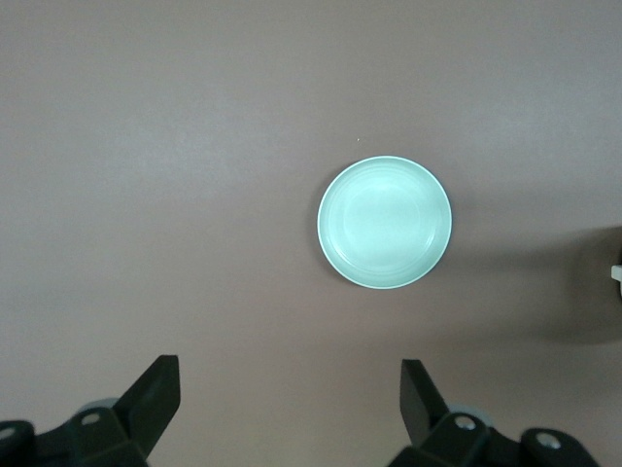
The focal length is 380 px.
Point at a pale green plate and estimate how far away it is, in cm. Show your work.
Location: (385, 211)
Opposite edges: (318, 222), (451, 222)
Span in pixels = 451 - 318 = 133 px
Physical span ≈ 18.5 cm
Depth = focal length · physical span / span in pixels = 380 · 18.5 / 133 = 52.9 cm
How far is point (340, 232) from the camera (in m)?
0.54
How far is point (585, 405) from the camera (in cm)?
56.4
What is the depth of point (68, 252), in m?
0.57
